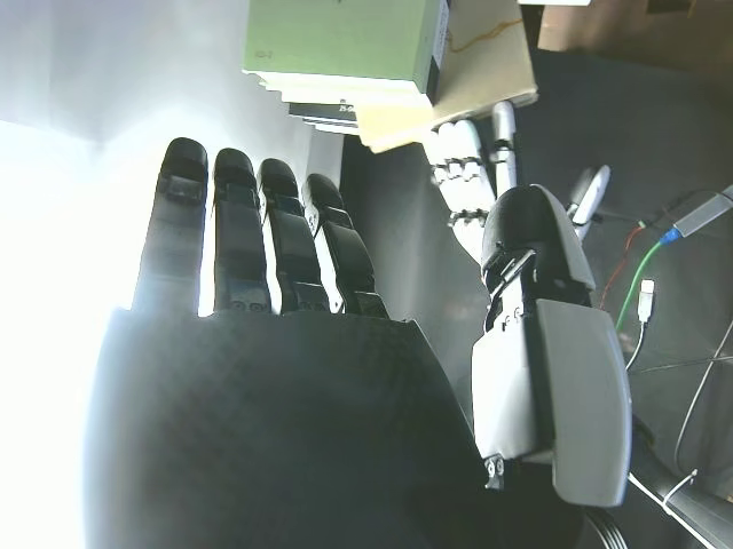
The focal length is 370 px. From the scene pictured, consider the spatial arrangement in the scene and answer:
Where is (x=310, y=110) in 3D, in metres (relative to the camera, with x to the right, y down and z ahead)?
(-0.070, -0.226, 0.439)

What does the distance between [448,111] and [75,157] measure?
409 mm

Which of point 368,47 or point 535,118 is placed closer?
point 368,47

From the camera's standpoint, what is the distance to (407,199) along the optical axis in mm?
799

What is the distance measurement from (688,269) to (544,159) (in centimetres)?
39.6

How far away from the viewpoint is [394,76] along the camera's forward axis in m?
0.310

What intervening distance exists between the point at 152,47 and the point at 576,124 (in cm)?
74.2

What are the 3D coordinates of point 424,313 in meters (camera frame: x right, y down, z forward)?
(0.128, 0.042, 0.832)

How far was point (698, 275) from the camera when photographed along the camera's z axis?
2.441 ft

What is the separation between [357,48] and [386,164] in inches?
19.42

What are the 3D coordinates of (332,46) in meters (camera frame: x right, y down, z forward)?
(-0.032, -0.226, 0.322)

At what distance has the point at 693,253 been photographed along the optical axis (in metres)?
0.741

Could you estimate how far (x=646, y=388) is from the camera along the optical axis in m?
0.798

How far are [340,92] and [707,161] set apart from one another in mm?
778

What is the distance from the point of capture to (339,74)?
1.070 feet

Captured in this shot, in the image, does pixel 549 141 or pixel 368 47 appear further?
pixel 549 141

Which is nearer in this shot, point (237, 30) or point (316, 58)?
point (316, 58)

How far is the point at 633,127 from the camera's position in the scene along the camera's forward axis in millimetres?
698

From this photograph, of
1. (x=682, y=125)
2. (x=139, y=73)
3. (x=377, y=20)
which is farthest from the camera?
(x=682, y=125)

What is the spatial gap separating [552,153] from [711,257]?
16.26 inches

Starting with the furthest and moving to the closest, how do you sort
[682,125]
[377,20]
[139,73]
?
1. [682,125]
2. [139,73]
3. [377,20]

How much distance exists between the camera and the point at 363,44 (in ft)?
1.028

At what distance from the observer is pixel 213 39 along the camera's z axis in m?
0.494
